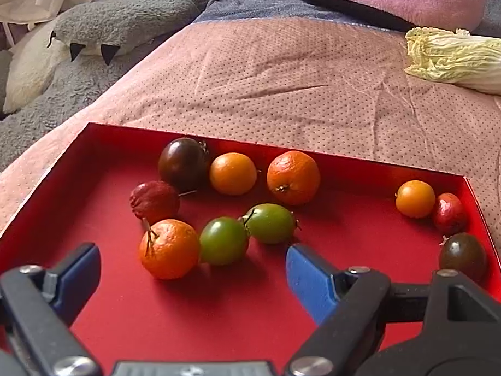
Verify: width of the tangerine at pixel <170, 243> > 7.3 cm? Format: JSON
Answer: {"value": false}
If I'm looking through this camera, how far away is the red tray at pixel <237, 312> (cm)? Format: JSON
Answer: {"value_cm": 23.6}
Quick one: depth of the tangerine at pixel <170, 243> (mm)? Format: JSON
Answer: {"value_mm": 237}
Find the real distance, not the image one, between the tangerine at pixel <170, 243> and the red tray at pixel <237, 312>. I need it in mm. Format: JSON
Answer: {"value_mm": 60}
